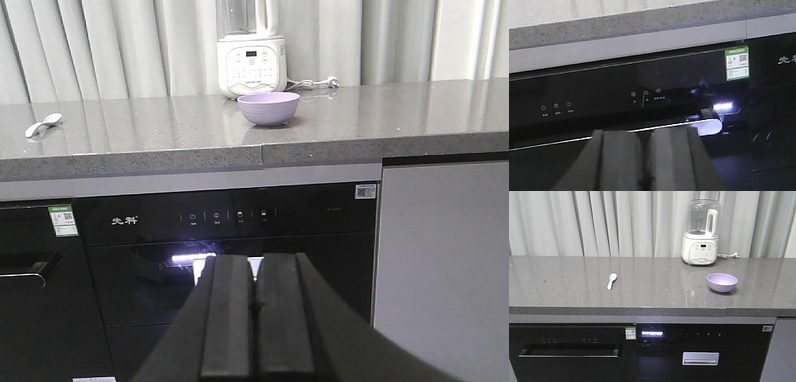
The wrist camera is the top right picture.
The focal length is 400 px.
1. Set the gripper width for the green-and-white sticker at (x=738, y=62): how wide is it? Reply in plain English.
It's about 4.5 cm across.
